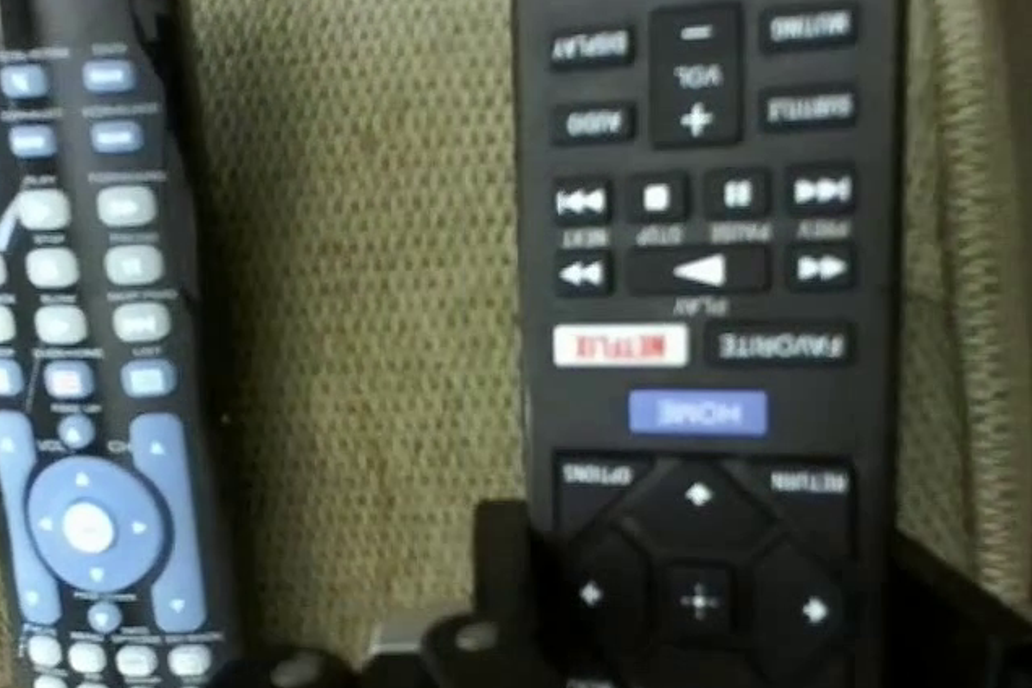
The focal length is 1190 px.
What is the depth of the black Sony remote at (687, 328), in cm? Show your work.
Actual span ~ 4.3 cm
Edge pixels: (521, 325), (897, 332)
Apparent span = sqrt((897 - 521)**2 + (332 - 325)**2) = 376 px
Distance from the camera = focal length * actual span / apparent span = 1190 * 4.3 / 376 = 13.6 cm
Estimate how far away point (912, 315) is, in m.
0.196
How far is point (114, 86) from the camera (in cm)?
18.3
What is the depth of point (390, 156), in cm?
21.6
